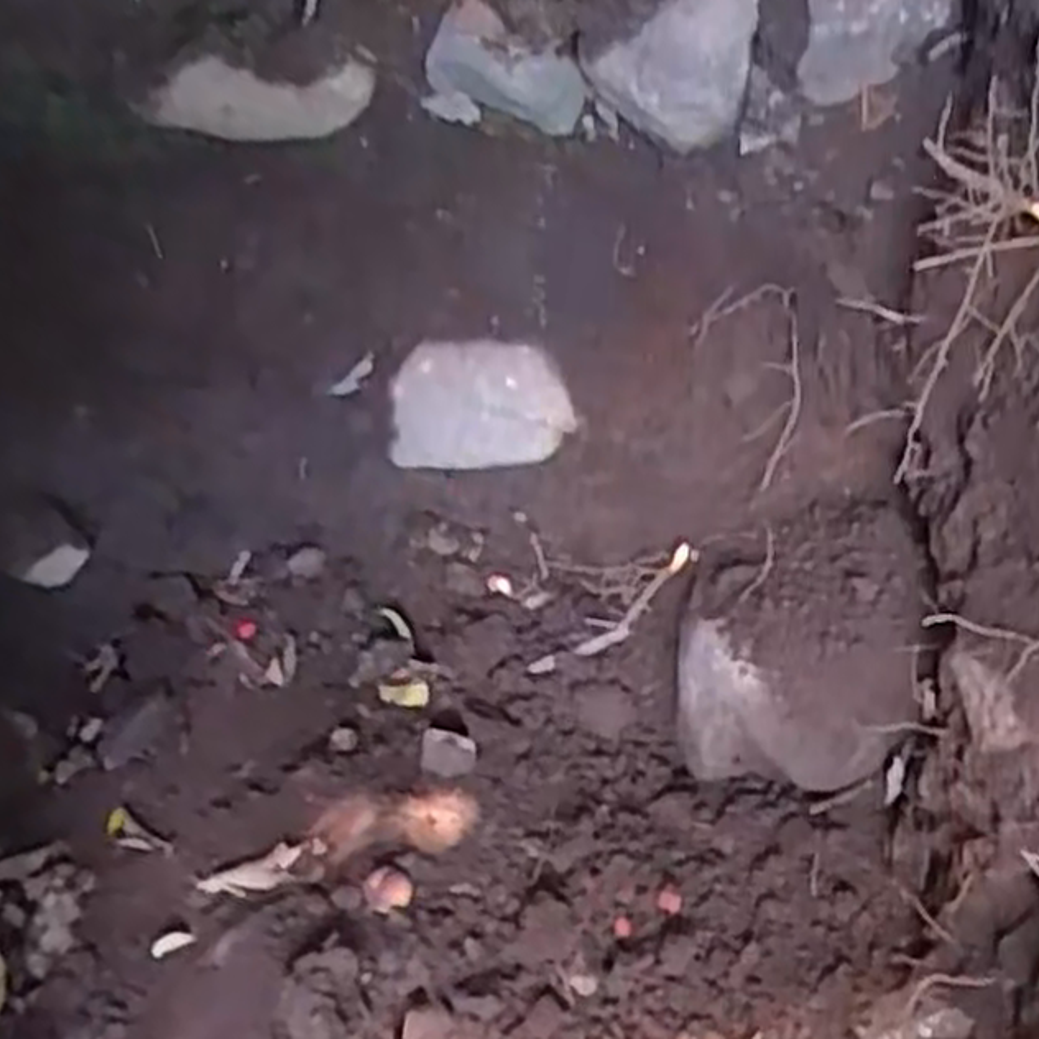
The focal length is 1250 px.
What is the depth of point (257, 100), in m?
1.065
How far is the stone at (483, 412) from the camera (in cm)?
141.9
